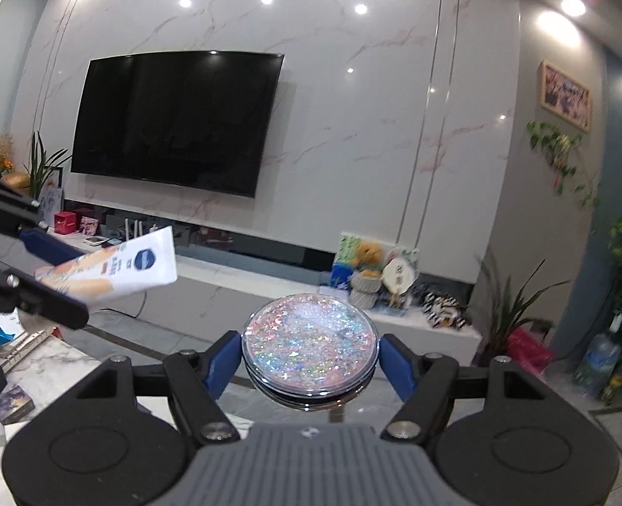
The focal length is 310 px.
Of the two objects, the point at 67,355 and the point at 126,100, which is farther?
the point at 126,100

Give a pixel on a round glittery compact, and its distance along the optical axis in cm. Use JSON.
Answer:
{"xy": [309, 346], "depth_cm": 14.1}

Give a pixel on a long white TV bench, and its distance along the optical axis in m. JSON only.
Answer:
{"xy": [274, 283], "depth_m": 1.530}

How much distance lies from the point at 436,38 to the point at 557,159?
92.7cm

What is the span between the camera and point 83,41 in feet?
4.360

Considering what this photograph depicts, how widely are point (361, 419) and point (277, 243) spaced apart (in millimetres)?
923

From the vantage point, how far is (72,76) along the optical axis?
4.565 ft

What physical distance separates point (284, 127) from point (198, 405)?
1.497m

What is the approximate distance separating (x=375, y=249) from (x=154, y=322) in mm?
1135

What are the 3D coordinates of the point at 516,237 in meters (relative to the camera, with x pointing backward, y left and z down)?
(-1.444, -1.095, -0.093)

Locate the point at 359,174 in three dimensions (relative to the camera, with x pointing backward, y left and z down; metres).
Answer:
(-1.445, -0.225, -0.366)

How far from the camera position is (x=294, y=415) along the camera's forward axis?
107.2 centimetres

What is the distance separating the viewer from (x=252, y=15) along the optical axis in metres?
1.277

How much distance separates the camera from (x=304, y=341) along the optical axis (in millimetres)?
143

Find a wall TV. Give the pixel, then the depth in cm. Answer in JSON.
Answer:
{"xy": [177, 117], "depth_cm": 133.6}

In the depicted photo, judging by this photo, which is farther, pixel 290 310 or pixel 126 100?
pixel 126 100

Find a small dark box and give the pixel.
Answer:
(12, 403)

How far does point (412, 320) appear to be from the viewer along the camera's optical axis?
139.8 centimetres

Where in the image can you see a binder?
(24, 347)

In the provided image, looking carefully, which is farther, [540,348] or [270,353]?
[540,348]

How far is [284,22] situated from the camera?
4.200ft

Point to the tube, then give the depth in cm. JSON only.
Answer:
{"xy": [118, 270], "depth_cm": 14.8}

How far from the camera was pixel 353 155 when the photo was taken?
4.676 ft
